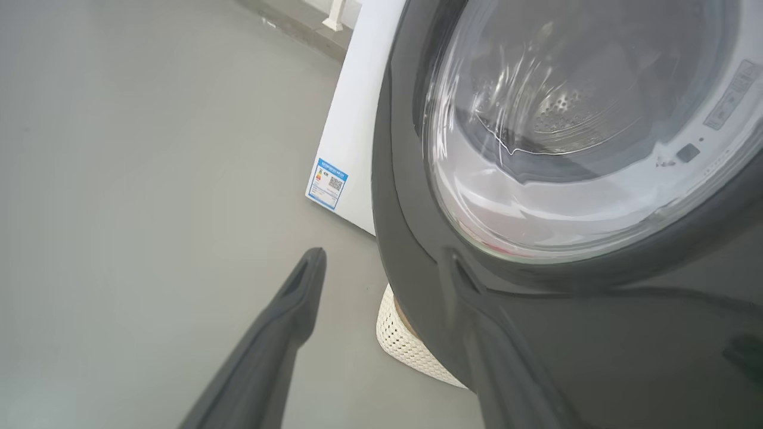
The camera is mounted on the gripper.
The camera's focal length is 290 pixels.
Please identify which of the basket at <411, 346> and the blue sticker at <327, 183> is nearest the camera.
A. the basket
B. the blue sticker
A
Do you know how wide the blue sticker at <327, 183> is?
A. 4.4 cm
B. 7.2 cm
B
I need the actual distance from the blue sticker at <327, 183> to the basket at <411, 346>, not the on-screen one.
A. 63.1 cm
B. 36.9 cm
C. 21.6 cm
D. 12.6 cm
B
